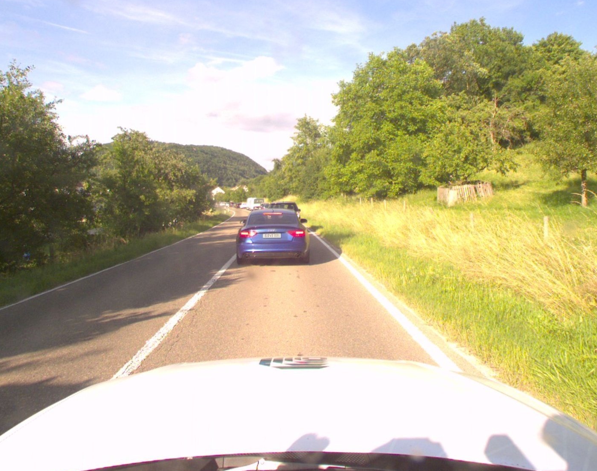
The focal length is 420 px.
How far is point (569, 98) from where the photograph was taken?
14634 mm

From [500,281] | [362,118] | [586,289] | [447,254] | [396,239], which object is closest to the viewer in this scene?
[586,289]

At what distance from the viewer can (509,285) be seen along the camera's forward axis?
21.3 feet

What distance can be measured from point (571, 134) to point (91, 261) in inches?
607

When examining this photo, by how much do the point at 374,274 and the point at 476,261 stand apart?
2021 millimetres

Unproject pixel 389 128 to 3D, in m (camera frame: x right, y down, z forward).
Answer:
(6.81, -7.99, 30.72)

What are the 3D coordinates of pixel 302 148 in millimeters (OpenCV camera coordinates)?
(556, -13873, 65593)

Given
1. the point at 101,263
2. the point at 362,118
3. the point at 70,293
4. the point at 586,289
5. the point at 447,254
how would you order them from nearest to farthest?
1. the point at 586,289
2. the point at 70,293
3. the point at 447,254
4. the point at 101,263
5. the point at 362,118

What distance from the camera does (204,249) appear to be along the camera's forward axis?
1388 centimetres

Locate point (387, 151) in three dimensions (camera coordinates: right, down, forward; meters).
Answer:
(6.41, -6.05, 29.61)

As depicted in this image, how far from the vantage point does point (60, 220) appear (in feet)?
33.4

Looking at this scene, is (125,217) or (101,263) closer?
(101,263)

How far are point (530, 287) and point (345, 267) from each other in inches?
168

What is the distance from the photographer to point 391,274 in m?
8.03

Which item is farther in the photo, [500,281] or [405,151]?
[405,151]

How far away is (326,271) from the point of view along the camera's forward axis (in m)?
9.34

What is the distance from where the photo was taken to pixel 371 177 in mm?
30466

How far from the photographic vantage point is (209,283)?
792 cm

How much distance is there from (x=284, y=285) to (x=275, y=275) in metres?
1.17

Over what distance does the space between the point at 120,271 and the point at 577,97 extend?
15.9 m

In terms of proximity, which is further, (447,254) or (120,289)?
(447,254)

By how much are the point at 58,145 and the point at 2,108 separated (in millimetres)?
2178

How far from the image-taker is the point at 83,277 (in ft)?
29.4
